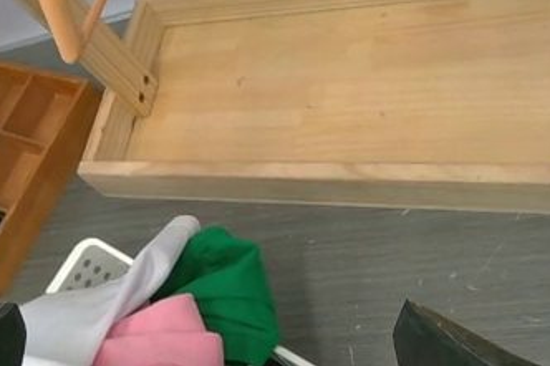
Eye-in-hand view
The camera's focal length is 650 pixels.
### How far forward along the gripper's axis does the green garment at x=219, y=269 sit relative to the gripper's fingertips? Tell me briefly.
Approximately 0.218 meters.

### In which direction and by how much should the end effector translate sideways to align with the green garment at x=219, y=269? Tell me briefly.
Should be 0.004 meters to the right.

